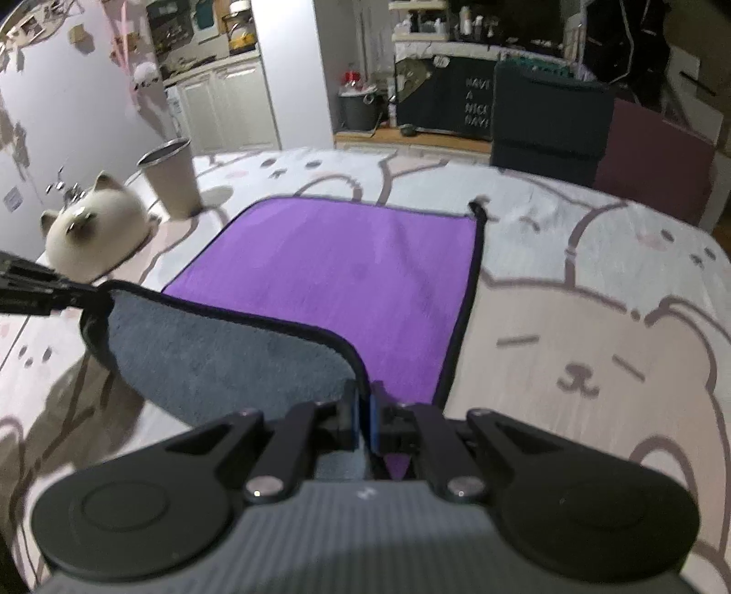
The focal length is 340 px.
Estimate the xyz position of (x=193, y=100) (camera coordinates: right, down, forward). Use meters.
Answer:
(-1.363, -1.655, 2.048)

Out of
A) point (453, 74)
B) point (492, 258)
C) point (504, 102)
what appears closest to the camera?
point (492, 258)

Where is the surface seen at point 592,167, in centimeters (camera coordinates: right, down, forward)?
(71.9, -45.6, 83.1)

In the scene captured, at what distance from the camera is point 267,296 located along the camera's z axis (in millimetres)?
295

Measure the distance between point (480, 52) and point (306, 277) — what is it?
5.923ft

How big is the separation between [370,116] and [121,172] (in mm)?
1542

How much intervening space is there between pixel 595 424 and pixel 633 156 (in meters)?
1.674

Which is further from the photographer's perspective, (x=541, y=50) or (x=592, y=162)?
(x=541, y=50)

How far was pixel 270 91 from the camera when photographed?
6.051ft

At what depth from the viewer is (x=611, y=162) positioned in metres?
1.206

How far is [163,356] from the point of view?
197 mm

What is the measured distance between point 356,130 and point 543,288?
2053mm

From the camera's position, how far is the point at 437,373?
228 mm

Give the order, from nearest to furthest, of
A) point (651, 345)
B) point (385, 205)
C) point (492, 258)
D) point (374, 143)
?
point (651, 345), point (492, 258), point (385, 205), point (374, 143)

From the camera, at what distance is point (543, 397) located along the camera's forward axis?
20.8 cm

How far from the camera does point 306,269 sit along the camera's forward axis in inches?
12.32

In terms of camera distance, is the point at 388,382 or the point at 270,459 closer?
the point at 270,459

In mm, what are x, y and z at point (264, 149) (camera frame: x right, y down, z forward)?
(-757, -1200, 2254)

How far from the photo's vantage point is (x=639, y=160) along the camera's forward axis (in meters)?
1.118

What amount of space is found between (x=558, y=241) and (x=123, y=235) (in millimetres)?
535

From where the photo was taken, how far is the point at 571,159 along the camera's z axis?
2.765 ft

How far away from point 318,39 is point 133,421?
6.858 feet

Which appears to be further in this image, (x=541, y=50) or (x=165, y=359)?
(x=541, y=50)
